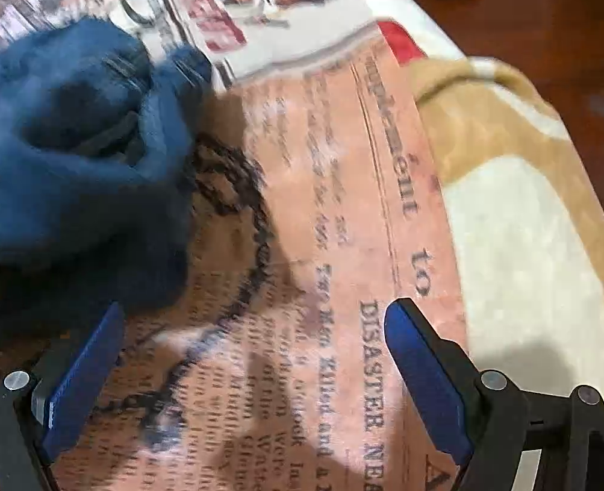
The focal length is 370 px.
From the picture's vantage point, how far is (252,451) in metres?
0.167

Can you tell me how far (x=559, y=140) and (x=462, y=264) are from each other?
147 mm

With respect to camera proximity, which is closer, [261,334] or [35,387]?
[35,387]

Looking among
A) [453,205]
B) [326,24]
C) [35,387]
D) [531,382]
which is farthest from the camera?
[326,24]

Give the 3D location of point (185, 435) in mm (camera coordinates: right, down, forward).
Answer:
(-58, 103, 173)

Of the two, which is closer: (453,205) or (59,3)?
(453,205)

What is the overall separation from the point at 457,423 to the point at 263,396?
129 mm

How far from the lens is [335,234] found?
214 mm

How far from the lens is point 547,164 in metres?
0.203

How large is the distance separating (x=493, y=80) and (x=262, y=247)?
0.206 meters

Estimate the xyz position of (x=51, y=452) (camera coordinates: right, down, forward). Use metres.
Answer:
(-0.050, 0.046, 0.056)

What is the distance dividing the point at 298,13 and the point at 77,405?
37.8 centimetres

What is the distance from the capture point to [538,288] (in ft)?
0.541

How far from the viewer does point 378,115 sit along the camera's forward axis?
224 mm

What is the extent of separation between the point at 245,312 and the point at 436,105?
0.174 m

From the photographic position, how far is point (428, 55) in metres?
0.287

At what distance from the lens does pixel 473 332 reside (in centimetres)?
16.2

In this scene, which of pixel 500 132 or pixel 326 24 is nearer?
pixel 500 132

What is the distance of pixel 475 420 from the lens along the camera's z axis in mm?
71

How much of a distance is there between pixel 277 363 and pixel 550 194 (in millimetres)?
189

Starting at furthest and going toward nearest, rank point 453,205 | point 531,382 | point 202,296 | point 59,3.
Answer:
1. point 59,3
2. point 202,296
3. point 453,205
4. point 531,382

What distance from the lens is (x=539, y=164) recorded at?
200 millimetres

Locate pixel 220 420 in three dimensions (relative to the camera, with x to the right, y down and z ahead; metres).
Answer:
(-0.040, 0.093, 0.178)
